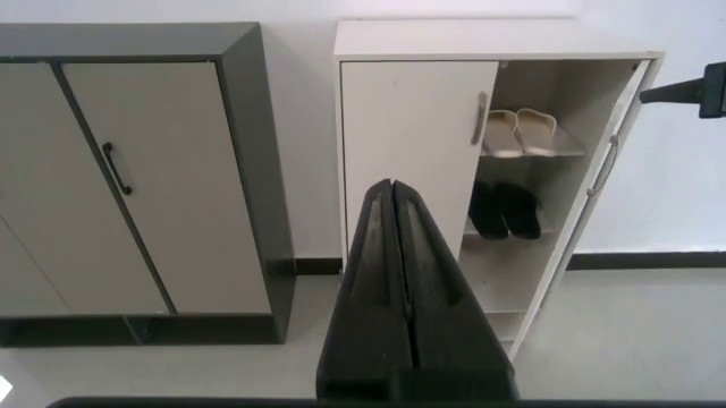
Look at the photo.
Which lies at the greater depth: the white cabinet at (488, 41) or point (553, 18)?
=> Point (553, 18).
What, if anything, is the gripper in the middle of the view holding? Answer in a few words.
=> Nothing, it's empty
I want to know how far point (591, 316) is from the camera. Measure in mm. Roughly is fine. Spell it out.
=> One thousand twenty-eight millimetres.
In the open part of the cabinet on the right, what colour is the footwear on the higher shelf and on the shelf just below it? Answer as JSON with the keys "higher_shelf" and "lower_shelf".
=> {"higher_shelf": "cream", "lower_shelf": "black"}
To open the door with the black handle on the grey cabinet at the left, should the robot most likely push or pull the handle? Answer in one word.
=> Pull
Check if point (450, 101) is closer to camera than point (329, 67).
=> Yes.
